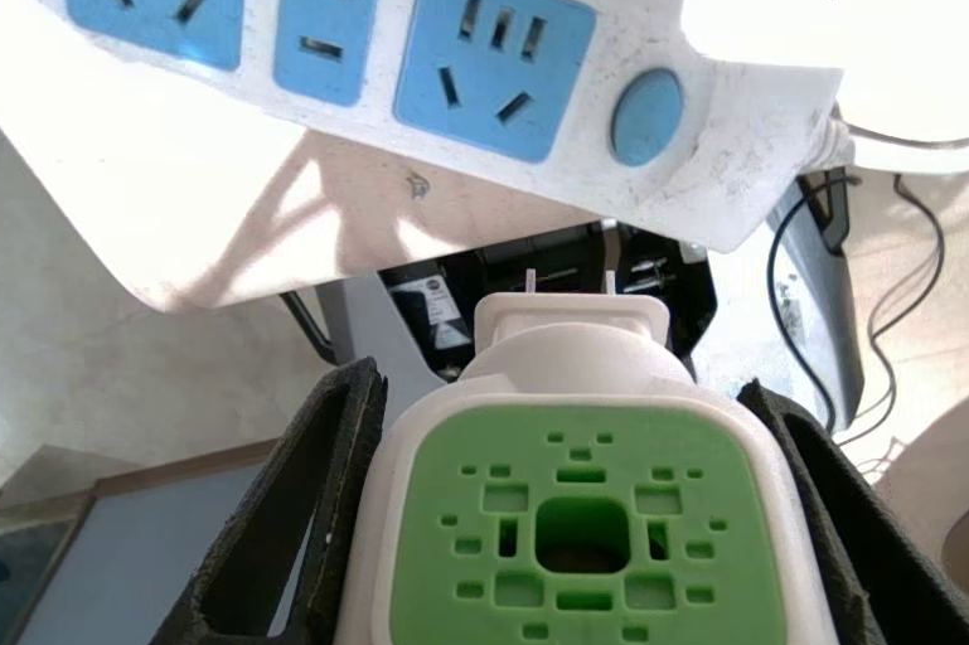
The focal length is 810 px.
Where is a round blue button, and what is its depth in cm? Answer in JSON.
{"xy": [647, 115], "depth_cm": 17.8}
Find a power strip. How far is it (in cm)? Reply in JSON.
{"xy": [529, 79], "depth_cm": 17.2}
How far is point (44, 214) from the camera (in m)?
1.195
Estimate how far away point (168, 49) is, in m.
0.172
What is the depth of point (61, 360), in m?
1.404
